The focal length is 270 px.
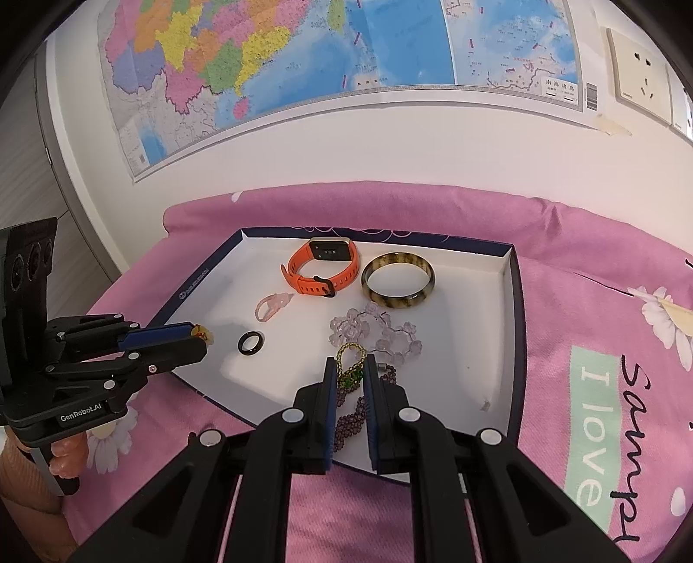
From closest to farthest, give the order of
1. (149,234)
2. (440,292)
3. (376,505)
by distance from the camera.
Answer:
(376,505)
(440,292)
(149,234)

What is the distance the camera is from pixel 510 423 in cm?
10.7

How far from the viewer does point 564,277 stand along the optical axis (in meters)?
0.182

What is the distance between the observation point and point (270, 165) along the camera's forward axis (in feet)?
1.106

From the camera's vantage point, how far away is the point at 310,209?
33.5 cm

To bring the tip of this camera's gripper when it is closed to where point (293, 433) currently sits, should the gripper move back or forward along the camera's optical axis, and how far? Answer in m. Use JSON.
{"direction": "back", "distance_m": 0.056}

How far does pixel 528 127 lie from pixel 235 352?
1.130ft

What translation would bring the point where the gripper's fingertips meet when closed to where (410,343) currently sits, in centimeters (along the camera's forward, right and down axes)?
(4.3, 4.1, -0.8)

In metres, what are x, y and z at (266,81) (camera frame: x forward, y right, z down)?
(0.240, -0.104, -0.276)

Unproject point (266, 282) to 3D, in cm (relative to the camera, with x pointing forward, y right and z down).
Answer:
(26.0, -8.3, -1.8)

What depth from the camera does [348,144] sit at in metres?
0.276

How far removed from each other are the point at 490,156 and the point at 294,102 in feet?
0.770

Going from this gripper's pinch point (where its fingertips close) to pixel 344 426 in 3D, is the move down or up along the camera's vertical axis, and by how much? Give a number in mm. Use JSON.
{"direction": "down", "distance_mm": 38}

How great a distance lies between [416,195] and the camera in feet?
0.884

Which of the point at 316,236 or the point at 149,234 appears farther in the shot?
the point at 149,234

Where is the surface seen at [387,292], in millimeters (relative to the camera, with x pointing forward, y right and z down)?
(217, 33, -6)

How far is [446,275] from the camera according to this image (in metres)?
0.217

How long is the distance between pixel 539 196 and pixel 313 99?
0.911 feet

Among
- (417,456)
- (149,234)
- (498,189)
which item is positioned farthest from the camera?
(149,234)

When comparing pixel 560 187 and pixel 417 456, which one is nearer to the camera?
pixel 417 456

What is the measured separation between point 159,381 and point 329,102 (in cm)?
34.3

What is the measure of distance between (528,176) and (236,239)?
1.121 feet

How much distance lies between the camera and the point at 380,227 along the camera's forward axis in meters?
0.307

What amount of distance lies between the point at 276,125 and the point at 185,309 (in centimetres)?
25.5

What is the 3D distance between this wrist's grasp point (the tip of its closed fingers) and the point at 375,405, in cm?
4.4

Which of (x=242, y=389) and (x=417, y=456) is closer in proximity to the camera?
(x=417, y=456)

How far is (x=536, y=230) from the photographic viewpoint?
0.725 ft
